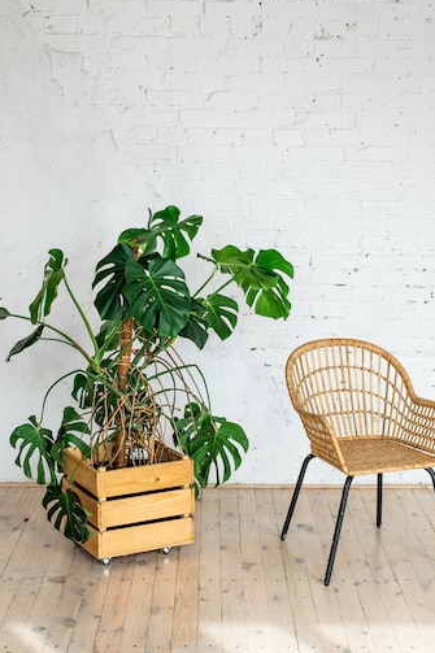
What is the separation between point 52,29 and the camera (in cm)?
389

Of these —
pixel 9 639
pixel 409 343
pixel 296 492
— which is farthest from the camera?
pixel 409 343

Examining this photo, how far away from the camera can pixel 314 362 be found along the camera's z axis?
3709 millimetres

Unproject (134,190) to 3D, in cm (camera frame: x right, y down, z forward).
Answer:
(-34, -55, 397)

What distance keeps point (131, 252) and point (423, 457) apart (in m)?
1.18

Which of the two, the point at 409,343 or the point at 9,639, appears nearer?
the point at 9,639

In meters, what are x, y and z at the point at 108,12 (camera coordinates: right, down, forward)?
(-0.43, -1.25, 3.88)

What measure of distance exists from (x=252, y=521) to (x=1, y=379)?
1205 mm

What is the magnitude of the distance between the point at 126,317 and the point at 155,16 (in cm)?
143

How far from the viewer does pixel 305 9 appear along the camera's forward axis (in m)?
3.89

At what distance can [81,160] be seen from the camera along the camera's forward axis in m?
3.96

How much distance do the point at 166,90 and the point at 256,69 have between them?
370 millimetres

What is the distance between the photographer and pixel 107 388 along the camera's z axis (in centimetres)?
328

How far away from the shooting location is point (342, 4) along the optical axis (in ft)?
12.8

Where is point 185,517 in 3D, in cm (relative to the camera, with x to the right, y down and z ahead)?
(-11, 65, 335)

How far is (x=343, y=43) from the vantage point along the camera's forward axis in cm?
392

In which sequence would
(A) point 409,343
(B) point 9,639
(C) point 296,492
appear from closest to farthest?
1. (B) point 9,639
2. (C) point 296,492
3. (A) point 409,343

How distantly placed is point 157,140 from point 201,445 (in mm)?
1313

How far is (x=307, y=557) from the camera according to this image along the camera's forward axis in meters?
3.36

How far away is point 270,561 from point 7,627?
937 mm

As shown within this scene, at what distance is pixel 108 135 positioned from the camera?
394 centimetres

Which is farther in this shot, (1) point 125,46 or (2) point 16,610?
(1) point 125,46

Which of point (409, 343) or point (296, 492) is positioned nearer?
point (296, 492)
